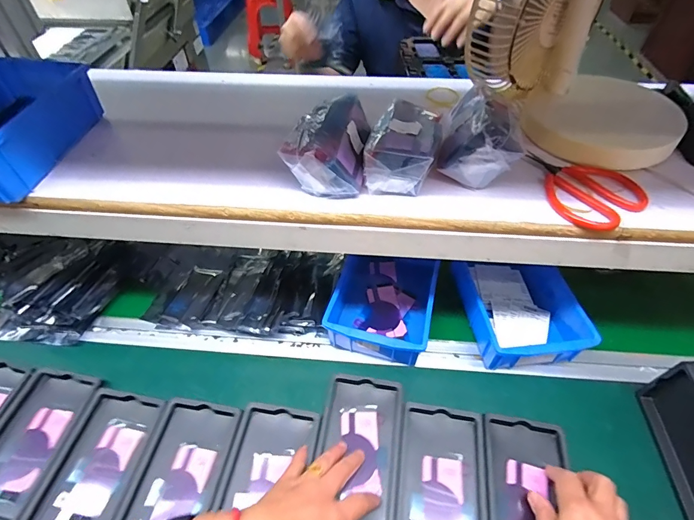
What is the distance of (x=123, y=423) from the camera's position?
462 millimetres

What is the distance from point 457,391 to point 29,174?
55.5 cm

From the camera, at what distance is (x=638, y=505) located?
0.417 m

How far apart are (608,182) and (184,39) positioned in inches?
66.94

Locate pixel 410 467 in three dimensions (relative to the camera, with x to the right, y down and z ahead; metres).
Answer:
(0.071, 0.235, 0.432)

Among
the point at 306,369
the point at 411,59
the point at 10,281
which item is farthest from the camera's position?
the point at 411,59

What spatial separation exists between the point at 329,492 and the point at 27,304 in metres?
0.521

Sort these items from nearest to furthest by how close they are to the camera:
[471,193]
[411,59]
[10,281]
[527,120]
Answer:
1. [471,193]
2. [527,120]
3. [10,281]
4. [411,59]

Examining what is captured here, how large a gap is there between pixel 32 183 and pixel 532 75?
57.1cm

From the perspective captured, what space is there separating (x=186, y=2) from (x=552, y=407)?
1819 millimetres

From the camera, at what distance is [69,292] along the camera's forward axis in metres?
0.556

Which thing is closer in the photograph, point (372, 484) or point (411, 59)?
point (372, 484)

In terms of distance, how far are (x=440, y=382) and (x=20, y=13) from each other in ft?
2.702

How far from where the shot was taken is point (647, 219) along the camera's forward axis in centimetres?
36.4

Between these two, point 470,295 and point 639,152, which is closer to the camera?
point 639,152

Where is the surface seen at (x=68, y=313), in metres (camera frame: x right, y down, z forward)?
(-0.393, 0.076, 0.539)

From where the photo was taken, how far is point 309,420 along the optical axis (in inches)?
17.97

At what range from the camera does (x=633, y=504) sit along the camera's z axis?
1.376ft

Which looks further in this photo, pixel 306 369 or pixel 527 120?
pixel 306 369

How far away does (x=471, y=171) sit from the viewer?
376 millimetres

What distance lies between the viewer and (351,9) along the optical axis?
867mm

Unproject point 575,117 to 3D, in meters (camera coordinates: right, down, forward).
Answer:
(0.268, -0.167, 0.448)

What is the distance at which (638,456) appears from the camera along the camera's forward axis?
444 mm
